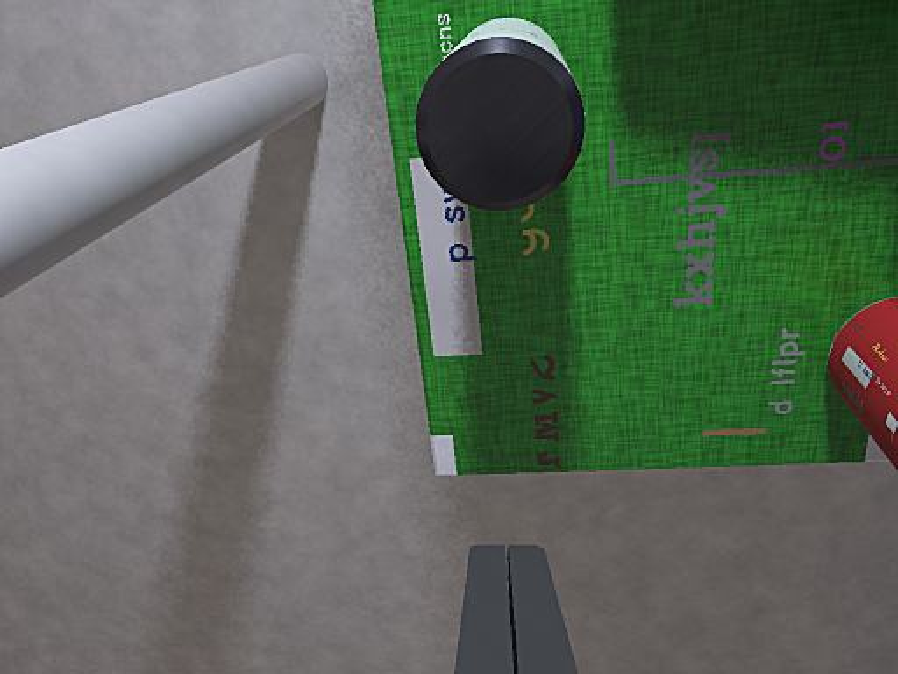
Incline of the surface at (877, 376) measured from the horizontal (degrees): 90
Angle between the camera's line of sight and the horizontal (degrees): 64
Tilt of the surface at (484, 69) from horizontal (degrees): 0
